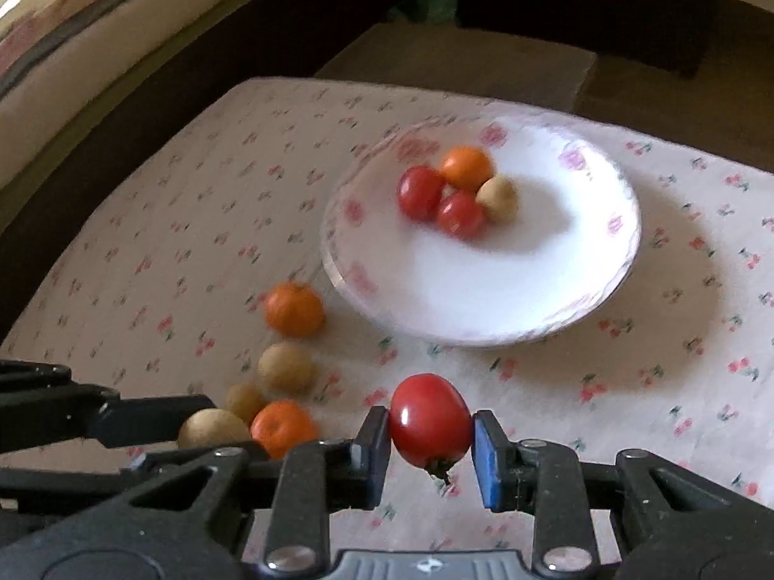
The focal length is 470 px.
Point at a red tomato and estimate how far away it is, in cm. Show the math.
Location: (418, 190)
Edge pixels: (412, 219), (426, 165)
Span in pixels = √((426 - 412)² + (219 - 165)²) = 56 px
Actual span ≈ 3.6 cm
Distance from the camera = focal length × actual span / span in pixels = 470 × 3.6 / 56 = 30.2 cm
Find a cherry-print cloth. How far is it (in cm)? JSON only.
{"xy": [709, 363], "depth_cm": 22.9}
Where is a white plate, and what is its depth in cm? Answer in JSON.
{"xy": [534, 275], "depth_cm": 27.0}
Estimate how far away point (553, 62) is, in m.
0.425
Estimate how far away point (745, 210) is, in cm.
28.0
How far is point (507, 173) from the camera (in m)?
0.315
